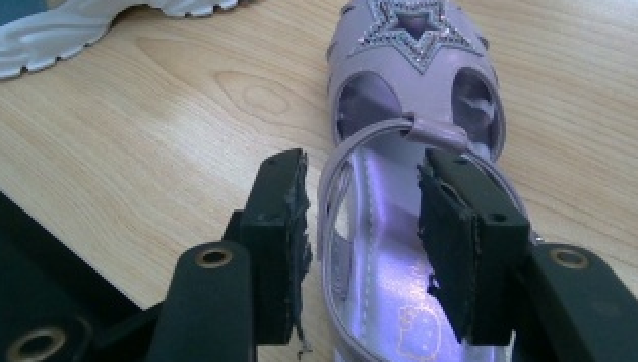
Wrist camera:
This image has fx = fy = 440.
Would the surface at (129, 47) be more than 40 cm from the camera in this shot?
[A] No [B] Yes
[A] No
So how far is the surface at (131, 86) from the surface at (214, 94)?
[A] 8.8 cm [B] 4.6 cm
[B] 4.6 cm
I'd like the distance from the camera to the surface at (313, 51).
[A] 9.9 cm [B] 14.9 cm [C] 22.5 cm
[C] 22.5 cm
Measure the surface at (129, 47) to the surface at (606, 106), straight line.
[A] 35.7 cm [B] 10.9 cm [C] 16.1 cm [D] 24.0 cm
[D] 24.0 cm
Compared with the surface at (356, 31), is the surface at (131, 86) closer to the camera?
[A] Yes [B] No
[B] No
